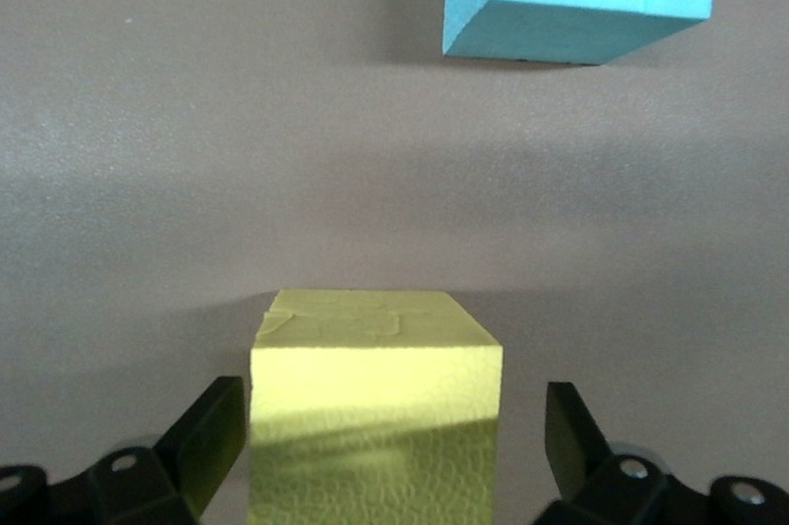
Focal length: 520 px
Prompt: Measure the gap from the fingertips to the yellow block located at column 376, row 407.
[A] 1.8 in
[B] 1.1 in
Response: A

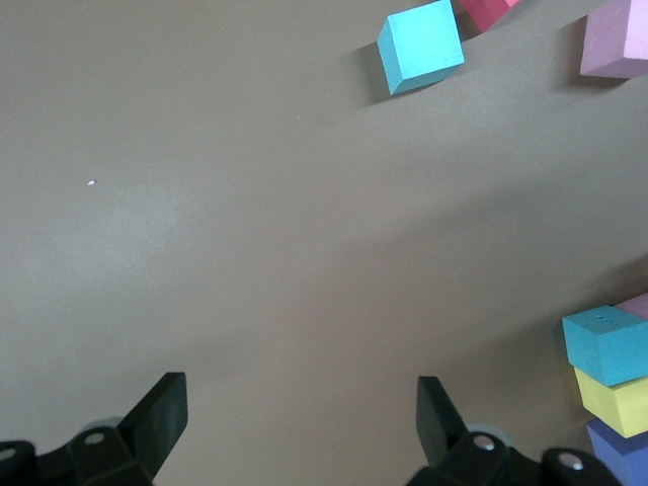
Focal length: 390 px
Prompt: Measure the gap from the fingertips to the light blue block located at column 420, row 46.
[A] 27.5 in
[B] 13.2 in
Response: B

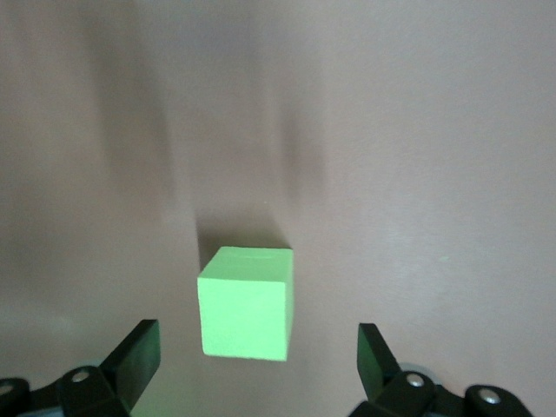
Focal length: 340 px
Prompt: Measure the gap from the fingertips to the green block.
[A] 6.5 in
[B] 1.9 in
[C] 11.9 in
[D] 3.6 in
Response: B

